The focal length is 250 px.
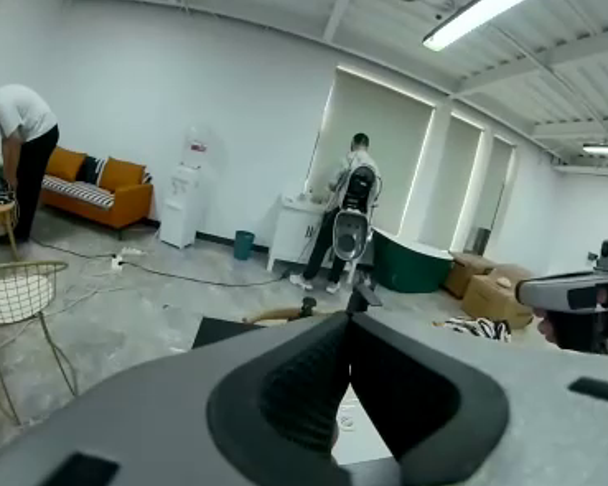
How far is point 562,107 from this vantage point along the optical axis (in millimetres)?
1789

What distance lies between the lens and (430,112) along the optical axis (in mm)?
2887

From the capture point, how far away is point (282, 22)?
6.859 feet

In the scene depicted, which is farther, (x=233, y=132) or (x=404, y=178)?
(x=404, y=178)

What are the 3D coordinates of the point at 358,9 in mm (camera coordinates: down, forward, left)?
(-2216, 1685, -450)

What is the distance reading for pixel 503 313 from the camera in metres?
2.141

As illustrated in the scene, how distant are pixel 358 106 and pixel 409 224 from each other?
1826mm

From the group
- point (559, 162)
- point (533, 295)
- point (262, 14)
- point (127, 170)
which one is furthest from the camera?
point (559, 162)

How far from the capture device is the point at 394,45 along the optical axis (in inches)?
83.51

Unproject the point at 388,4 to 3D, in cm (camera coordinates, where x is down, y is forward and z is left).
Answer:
(-209.0, 148.0, -68.2)

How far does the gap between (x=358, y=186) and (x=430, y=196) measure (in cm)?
168.6

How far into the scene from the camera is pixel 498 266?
2.770 m

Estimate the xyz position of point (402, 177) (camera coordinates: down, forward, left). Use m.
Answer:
(-0.897, 3.184, -1.371)

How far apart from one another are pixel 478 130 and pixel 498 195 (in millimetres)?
1219

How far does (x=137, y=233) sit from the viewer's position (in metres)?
2.577

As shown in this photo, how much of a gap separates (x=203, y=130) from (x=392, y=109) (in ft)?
7.755

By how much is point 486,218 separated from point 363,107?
2.838m

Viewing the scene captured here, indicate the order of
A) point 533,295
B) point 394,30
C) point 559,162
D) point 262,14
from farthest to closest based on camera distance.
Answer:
1. point 559,162
2. point 262,14
3. point 394,30
4. point 533,295

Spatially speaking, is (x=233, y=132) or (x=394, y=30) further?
(x=233, y=132)

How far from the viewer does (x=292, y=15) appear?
81.24 inches

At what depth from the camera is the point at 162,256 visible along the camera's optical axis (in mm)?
2339

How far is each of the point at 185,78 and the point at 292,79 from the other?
1.255 metres
